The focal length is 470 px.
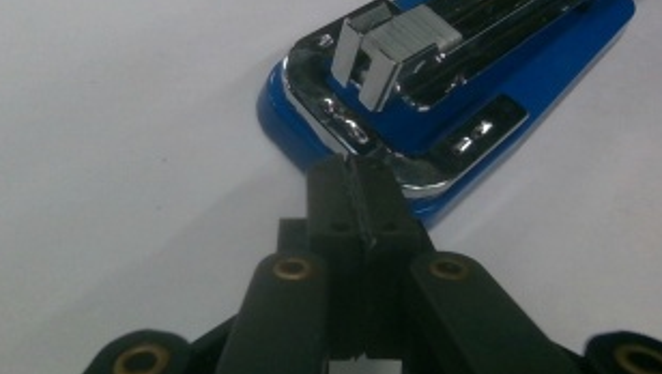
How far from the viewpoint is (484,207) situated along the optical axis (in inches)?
4.97

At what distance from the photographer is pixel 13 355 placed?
0.295ft

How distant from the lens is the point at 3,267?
9.7cm

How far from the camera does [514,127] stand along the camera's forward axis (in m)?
0.122

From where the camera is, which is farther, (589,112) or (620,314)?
(589,112)

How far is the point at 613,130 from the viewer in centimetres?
14.9

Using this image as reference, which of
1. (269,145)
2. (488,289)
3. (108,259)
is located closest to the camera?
(488,289)

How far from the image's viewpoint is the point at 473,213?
0.125m

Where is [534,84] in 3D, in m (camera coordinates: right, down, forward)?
(0.058, -0.029, 0.136)

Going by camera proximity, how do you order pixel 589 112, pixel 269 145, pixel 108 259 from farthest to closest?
pixel 589 112, pixel 269 145, pixel 108 259

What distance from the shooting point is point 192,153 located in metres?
0.118

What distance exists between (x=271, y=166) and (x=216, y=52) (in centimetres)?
4.2

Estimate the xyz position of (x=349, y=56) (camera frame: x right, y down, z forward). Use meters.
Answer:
(0.004, -0.028, 0.098)

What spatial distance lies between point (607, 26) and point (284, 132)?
11.5 cm

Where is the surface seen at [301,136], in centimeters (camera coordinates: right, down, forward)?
(-0.7, -1.3, 11.7)

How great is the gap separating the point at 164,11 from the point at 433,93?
8.8 cm

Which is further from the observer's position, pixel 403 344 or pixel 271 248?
pixel 271 248

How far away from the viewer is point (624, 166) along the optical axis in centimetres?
14.2

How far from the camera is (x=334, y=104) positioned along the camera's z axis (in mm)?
111

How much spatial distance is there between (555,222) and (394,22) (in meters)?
0.070

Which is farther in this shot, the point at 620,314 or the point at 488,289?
the point at 620,314

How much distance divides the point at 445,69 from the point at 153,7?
0.092 meters

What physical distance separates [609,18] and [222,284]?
0.493ft
